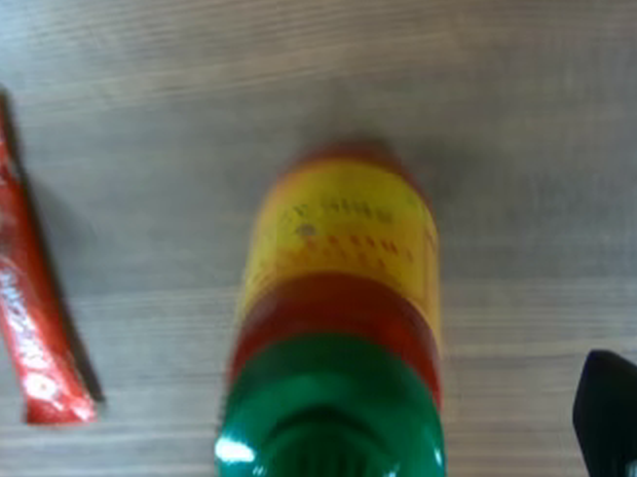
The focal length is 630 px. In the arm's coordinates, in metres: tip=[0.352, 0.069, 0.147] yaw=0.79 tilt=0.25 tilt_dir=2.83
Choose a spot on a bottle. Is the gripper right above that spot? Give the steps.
Bottle: at (339, 310)
Spot straight below the gripper: (287, 296)
Error right in the picture ≈ 0.010 m
Error up in the picture ≈ -0.001 m
Picture right, in the arm's axes = (cos(yaw), sin(yaw)) = (cos(0.79), sin(0.79)) = (0.704, 0.710)
Picture up, in the arm's axes = (-sin(yaw), cos(yaw)) = (-0.710, 0.704)
Move = error right × picture right + error up × picture up = 0.010 × (0.704, 0.710) + (-0.001) × (-0.710, 0.704) = (0.008, 0.006) m
New position = tip + move = (0.352, 0.069) + (0.008, 0.006) = (0.360, 0.075) m
Length of the move = √(0.008² + 0.006²) = 0.010 m
Lined up (within 0.02 m)? 0.010 < 0.02, so yes
